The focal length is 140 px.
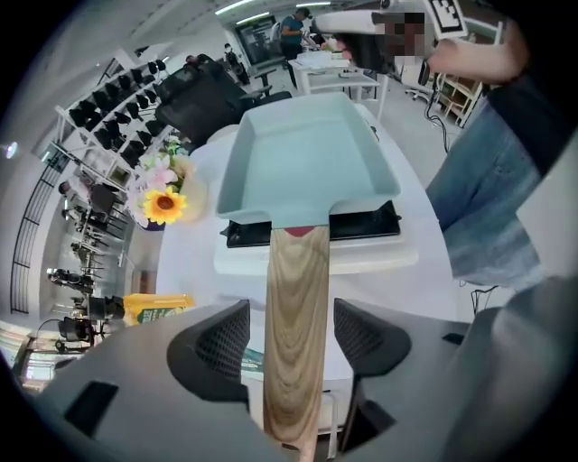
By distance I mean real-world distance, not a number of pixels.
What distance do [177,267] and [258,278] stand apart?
25.1cm

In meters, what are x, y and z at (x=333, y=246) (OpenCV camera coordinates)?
(0.047, 0.016, 0.147)

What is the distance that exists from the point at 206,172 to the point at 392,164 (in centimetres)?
51.2

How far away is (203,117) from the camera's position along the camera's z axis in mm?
791

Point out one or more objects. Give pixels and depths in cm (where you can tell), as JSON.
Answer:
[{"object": "square pale-teal frying pan", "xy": [307, 153]}, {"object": "white stove", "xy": [370, 252], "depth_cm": 13.7}, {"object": "flower bowl", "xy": [163, 200]}]

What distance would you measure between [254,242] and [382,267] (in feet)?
0.510

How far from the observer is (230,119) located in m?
0.933

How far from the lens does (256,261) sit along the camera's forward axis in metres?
0.166

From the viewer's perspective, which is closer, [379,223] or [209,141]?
[379,223]

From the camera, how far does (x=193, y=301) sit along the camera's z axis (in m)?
0.257

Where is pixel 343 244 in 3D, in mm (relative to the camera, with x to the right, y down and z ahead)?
(58, 14, 145)

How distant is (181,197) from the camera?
0.211 meters

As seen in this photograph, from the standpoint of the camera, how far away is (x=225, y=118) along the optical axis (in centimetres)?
90.1

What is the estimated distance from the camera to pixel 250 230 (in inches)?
6.92

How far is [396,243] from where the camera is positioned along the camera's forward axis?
0.132 meters

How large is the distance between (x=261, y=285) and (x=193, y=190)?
27.3cm
